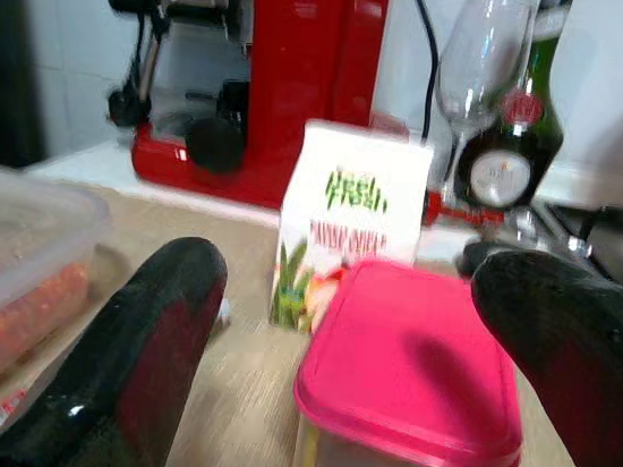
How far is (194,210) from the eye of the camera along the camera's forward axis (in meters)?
0.377

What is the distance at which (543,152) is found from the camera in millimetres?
431

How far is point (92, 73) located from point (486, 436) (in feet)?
2.078

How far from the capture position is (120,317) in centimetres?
6.6

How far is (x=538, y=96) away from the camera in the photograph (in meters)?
0.422

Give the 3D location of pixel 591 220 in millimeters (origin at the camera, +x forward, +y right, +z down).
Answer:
(440, 272, -13)

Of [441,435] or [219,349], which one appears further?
[219,349]

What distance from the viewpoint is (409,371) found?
128mm

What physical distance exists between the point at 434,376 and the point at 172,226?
0.265 meters

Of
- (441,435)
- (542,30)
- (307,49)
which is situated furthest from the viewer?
(542,30)

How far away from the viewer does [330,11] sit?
330 millimetres

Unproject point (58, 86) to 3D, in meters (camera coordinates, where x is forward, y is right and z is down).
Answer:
(0.610, -0.334, -0.193)

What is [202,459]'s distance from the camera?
0.169 m

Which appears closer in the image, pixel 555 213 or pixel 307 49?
pixel 307 49

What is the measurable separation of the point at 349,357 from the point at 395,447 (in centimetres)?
2.8

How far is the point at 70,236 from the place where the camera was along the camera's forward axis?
0.201 metres
